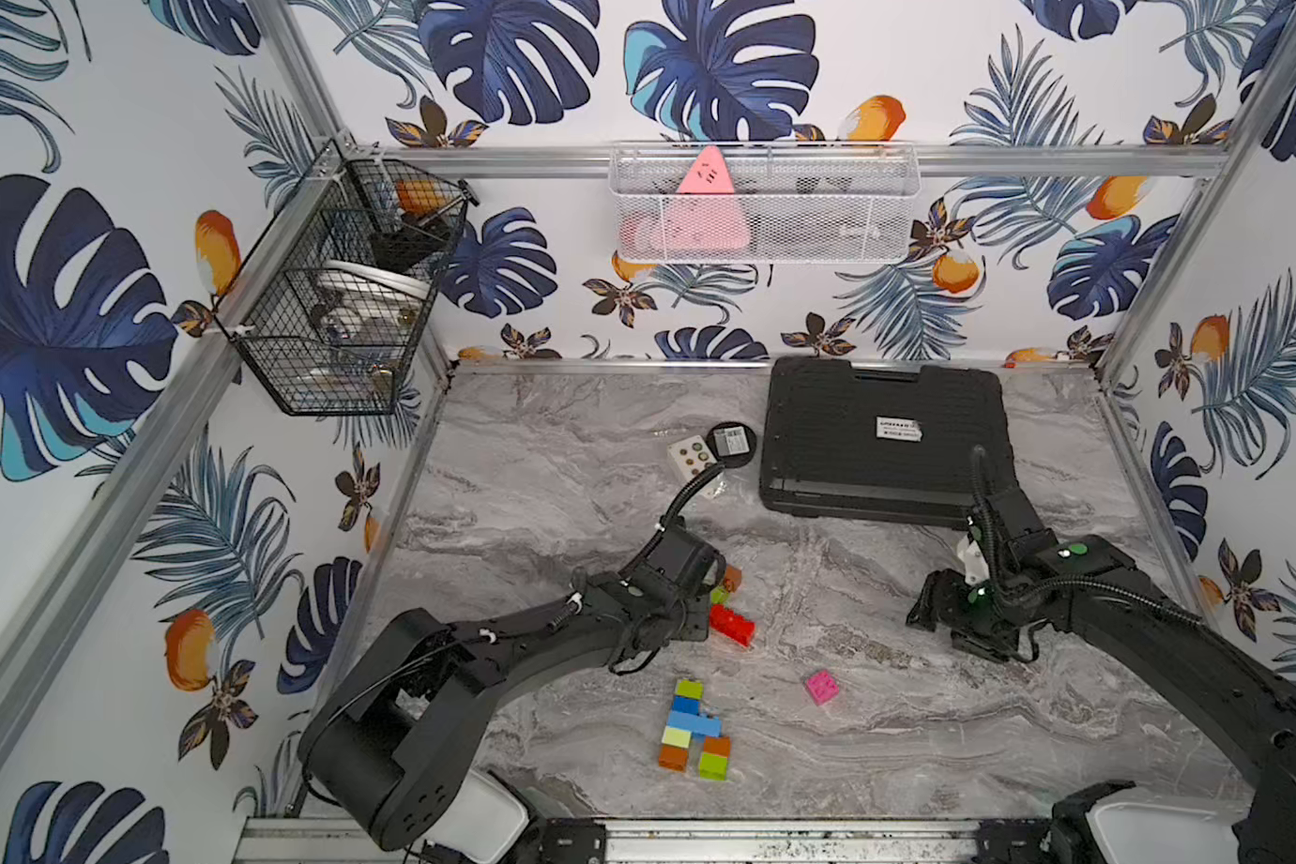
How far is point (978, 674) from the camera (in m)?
0.90
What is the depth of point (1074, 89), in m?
0.90
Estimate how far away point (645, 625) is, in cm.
66.1
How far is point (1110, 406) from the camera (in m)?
1.24
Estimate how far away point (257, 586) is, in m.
0.81
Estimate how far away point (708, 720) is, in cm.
84.1
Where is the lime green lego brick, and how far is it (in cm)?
(712, 767), 80.8 cm
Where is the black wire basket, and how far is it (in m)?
(327, 312), 0.848 m
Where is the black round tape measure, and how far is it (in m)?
(732, 443), 1.113 m
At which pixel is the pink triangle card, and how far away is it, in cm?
(703, 216), 92.5 cm
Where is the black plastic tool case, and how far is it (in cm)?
(832, 439), 105.2 cm
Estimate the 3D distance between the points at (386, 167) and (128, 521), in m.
0.56
